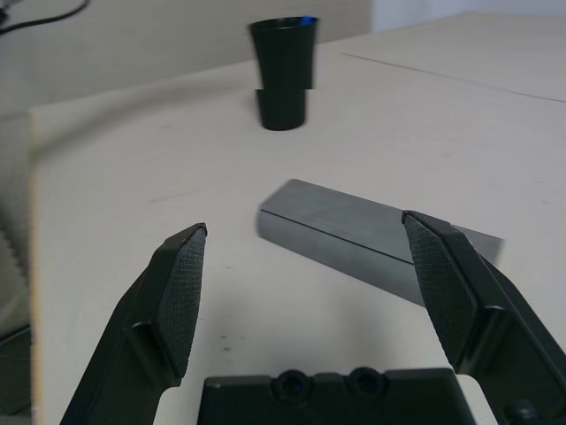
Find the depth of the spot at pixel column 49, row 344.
About 7.7 inches from the camera.

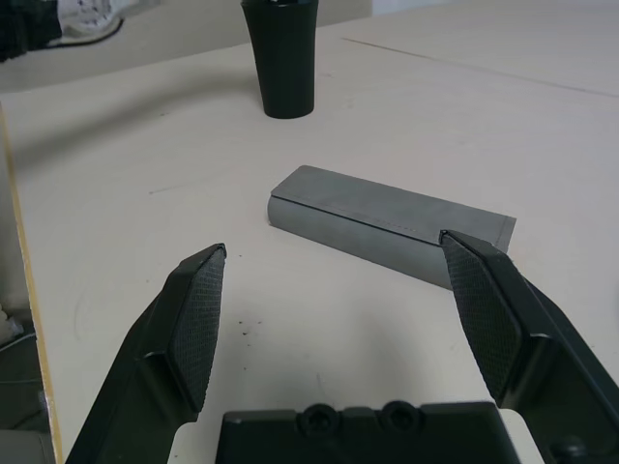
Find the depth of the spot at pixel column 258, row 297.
About 8.8 inches from the camera.

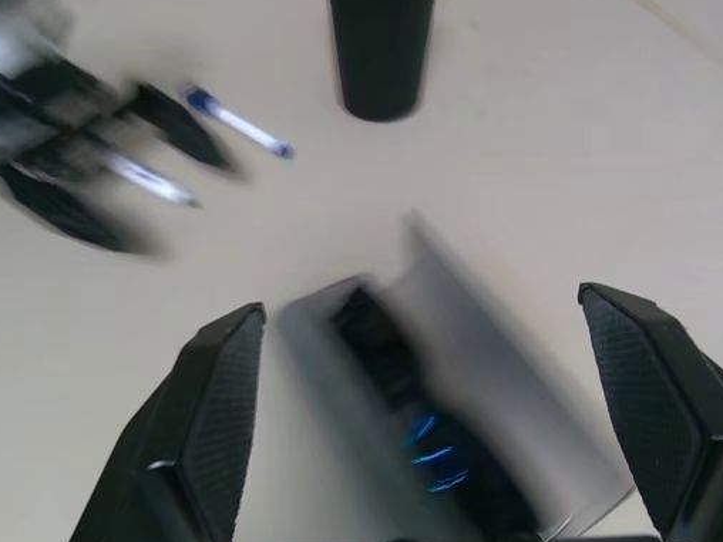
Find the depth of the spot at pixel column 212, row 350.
About 4.1 inches from the camera.

